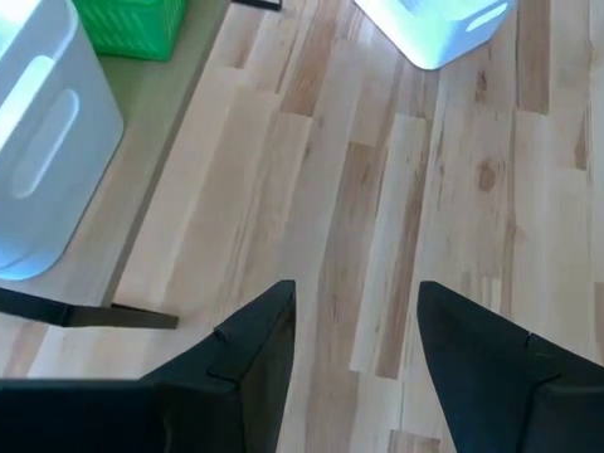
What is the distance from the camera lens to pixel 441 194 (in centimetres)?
42.5

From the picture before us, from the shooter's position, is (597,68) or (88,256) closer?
(88,256)

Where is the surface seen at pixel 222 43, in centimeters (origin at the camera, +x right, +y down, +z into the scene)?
(-9.5, -21.9, 49.4)

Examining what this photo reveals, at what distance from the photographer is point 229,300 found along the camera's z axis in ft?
1.255

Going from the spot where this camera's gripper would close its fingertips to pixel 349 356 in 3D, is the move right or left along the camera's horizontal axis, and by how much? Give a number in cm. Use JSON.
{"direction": "right", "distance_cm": 2.6}

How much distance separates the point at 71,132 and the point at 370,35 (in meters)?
0.400

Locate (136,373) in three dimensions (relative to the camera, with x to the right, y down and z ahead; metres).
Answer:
(-0.142, 0.127, 0.359)

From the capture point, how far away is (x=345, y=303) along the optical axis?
382mm

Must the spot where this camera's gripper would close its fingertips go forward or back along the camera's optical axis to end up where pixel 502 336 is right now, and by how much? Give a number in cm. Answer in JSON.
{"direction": "back", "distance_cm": 3.8}

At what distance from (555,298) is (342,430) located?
24.2 centimetres

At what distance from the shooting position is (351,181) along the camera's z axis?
428mm

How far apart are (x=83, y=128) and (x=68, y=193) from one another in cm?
3.6

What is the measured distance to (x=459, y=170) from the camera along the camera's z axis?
43.5cm

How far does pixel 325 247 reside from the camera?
402 mm

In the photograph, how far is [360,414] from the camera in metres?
0.347

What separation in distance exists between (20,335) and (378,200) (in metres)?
0.352

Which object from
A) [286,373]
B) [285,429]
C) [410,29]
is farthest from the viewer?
[410,29]

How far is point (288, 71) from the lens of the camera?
0.480 meters

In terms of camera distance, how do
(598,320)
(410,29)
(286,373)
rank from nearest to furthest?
1. (286,373)
2. (598,320)
3. (410,29)

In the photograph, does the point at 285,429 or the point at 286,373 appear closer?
the point at 286,373

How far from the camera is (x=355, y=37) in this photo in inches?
19.77

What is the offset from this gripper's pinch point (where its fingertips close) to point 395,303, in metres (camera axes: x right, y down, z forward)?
(0.072, 0.054, 0.273)

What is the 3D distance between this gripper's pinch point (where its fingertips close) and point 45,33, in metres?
0.182

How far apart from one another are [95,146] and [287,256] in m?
0.203

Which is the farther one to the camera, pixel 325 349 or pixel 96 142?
pixel 325 349

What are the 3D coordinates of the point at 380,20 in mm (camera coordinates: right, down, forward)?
(97, -253, 495)

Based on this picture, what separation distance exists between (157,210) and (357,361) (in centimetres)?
24.3
